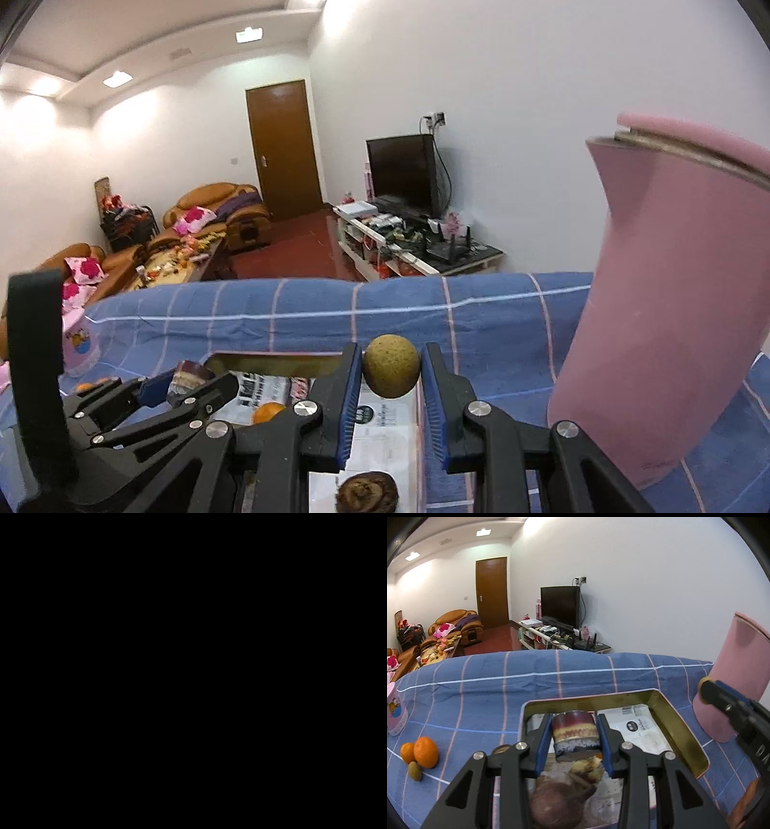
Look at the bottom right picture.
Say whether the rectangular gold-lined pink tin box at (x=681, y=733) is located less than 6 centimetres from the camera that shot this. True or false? False
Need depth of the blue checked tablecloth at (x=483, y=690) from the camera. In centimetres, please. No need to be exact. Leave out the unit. 21
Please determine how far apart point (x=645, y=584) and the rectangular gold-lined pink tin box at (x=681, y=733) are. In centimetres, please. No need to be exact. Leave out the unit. 112
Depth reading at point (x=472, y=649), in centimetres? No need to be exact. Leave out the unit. 234
